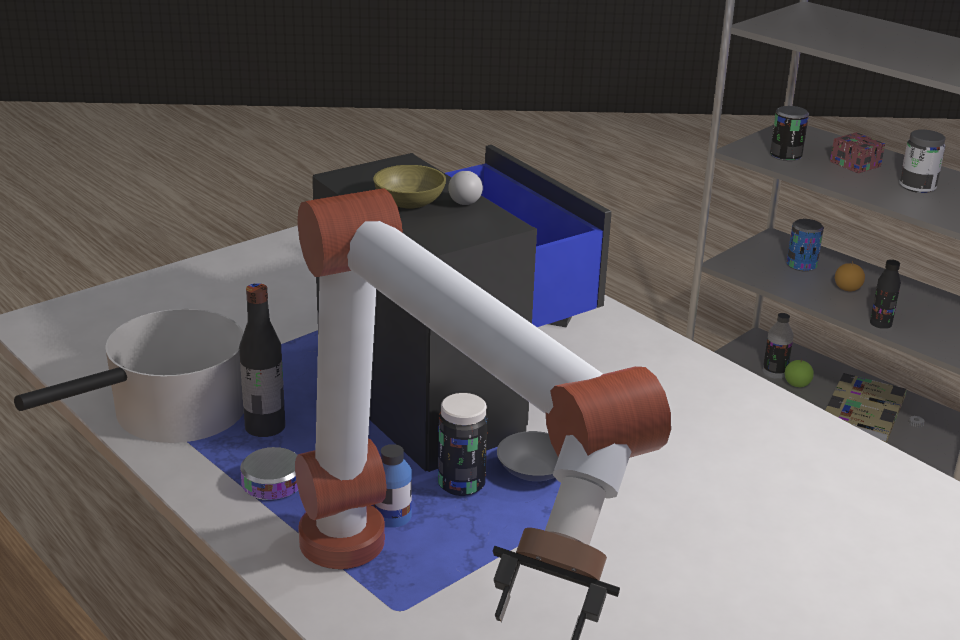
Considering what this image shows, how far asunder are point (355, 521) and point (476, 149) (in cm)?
310.6

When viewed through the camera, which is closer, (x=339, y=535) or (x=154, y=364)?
(x=339, y=535)

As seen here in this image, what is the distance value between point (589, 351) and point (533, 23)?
2.912m

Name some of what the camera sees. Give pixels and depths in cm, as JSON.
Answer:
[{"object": "bowl", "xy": [528, 455], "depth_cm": 189.3}, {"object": "pot", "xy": [166, 396], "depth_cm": 186.3}]

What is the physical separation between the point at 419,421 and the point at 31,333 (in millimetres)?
749

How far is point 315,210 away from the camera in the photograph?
1396 millimetres

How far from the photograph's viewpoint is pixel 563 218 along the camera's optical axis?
6.344 feet

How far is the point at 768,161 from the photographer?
299.9cm

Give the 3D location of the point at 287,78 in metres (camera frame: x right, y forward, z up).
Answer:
(-0.724, 4.926, 0.908)

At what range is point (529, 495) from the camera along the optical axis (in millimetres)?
1817

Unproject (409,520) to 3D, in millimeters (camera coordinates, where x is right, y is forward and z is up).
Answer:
(-95, 1760, -269)

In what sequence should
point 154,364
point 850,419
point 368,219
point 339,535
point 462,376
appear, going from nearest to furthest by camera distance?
point 368,219 → point 339,535 → point 462,376 → point 154,364 → point 850,419

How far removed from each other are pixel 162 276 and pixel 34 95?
2904mm

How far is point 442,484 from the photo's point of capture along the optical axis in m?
1.811

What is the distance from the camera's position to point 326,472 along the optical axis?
1616mm

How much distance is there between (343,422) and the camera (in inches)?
61.59

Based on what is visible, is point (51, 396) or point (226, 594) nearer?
point (51, 396)

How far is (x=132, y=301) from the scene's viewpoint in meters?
2.277
